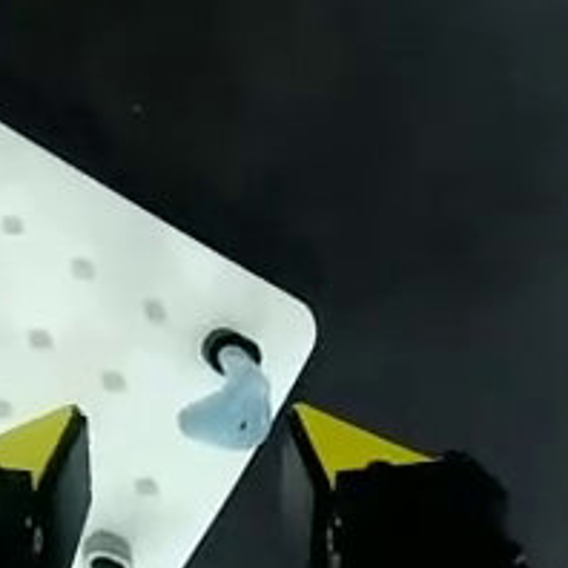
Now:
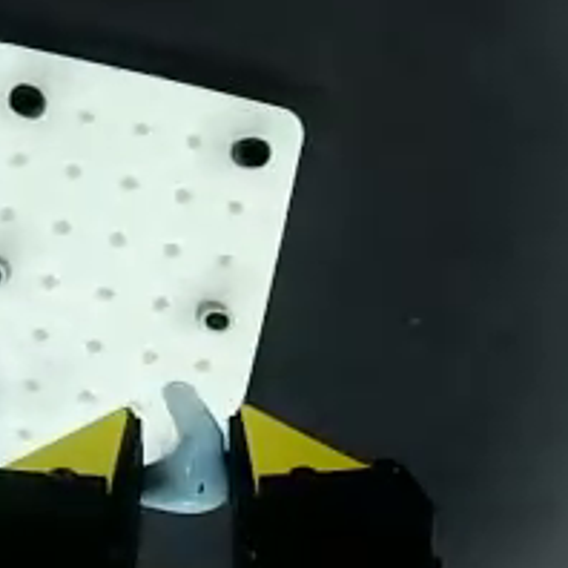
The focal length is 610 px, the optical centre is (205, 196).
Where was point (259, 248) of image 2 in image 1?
[201, 485]
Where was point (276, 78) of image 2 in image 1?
[296, 247]
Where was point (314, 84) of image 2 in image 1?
[347, 275]
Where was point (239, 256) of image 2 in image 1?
[168, 488]
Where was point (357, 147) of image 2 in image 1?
[380, 377]
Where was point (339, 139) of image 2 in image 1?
[360, 360]
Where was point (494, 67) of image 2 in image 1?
out of view
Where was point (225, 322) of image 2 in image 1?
out of view
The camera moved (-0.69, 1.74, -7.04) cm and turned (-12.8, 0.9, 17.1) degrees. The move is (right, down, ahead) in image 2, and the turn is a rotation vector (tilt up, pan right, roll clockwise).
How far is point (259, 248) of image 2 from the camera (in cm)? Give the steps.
Same point in image 1: (201, 485)
Lens distortion: too large to triangulate
Depth ≈ 22.1 cm
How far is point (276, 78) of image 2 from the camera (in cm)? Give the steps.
Same point in image 1: (296, 247)
Lens distortion: small
With the camera's turn undone = (296, 247) rotated by (12.8, -0.9, -17.1) degrees = (278, 84)
Parallax in y = 84 - 78 = 6 px, too small to triangulate
Depth ≈ 22.7 cm
